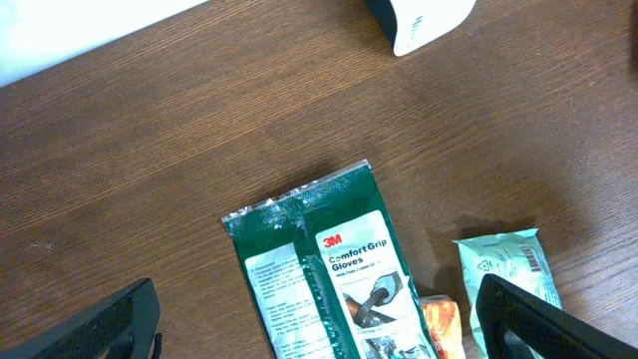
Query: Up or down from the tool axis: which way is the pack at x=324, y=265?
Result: Down.
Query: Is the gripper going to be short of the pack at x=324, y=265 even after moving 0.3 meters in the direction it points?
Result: No.
